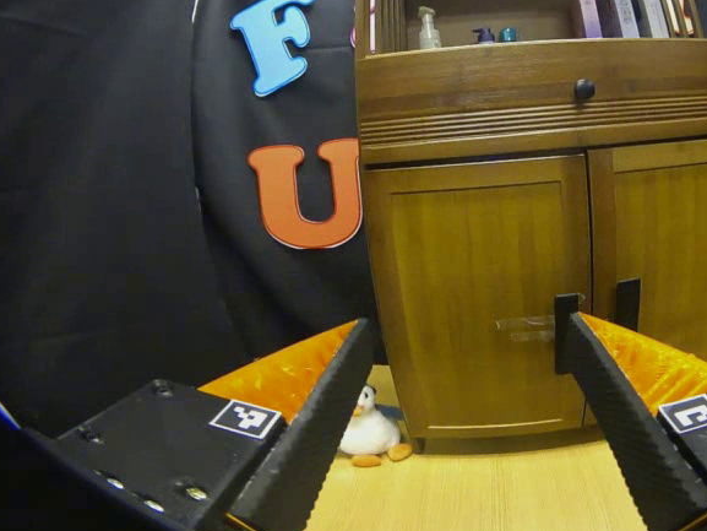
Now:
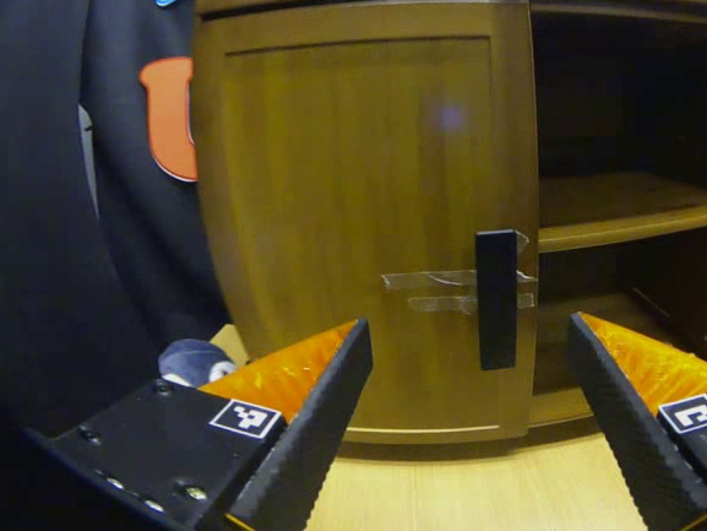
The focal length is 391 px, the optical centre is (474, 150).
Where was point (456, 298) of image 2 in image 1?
[540, 332]
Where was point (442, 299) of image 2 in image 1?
[532, 333]
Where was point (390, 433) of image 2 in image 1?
[488, 433]
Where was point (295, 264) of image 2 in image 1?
[440, 321]
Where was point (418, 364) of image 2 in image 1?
[514, 381]
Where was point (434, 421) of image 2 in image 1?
[520, 422]
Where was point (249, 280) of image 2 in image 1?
[406, 332]
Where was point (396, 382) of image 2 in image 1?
[498, 393]
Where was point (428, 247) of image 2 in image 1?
[525, 307]
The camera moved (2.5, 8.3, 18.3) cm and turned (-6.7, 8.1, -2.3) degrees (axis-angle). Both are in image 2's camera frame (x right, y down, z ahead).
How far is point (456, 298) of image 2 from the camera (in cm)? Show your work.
In image 1: (540, 332)
Lens distortion: too large to triangulate
Depth ≈ 28.7 cm
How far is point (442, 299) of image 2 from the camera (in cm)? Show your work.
In image 1: (532, 333)
Lens distortion: too large to triangulate
Depth ≈ 28.6 cm
